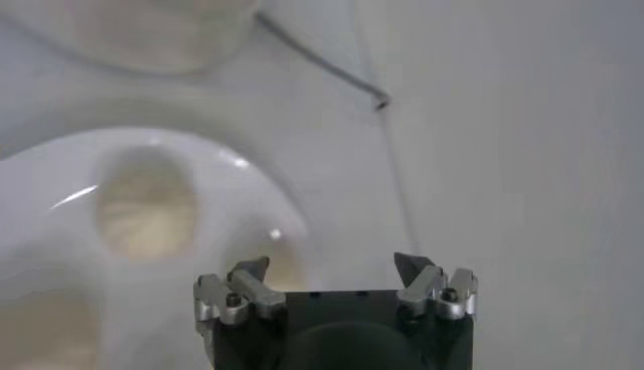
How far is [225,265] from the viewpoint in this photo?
33.2 cm

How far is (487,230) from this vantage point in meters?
0.428

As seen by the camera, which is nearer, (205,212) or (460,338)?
(460,338)

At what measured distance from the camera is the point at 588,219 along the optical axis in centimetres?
34.3

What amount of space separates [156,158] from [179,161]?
2.1 centimetres

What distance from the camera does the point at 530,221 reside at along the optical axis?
1.269 ft

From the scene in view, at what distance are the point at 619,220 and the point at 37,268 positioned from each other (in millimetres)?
513

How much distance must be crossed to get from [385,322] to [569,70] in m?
0.357

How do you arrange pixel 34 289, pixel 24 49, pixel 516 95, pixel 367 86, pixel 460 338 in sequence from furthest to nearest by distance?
pixel 367 86 → pixel 516 95 → pixel 24 49 → pixel 34 289 → pixel 460 338

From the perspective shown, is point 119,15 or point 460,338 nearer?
point 460,338

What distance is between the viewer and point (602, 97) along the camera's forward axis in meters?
0.327

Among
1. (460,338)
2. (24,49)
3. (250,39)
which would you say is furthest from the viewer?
(250,39)

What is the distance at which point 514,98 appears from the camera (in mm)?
391

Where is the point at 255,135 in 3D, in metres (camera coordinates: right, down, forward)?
(-0.084, -0.067, 0.402)

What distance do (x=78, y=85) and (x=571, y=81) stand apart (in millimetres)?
490

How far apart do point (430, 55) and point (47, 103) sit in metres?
0.454

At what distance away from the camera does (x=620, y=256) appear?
325 mm

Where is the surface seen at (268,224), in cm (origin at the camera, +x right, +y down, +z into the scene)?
(-6.2, 3.7, 36.5)

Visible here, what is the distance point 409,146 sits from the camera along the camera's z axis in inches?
20.58

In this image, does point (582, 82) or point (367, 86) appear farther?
point (367, 86)

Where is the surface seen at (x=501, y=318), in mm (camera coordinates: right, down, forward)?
(227, 163, 421)

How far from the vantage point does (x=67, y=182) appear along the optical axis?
26.5 centimetres

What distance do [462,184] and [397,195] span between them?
0.349 ft
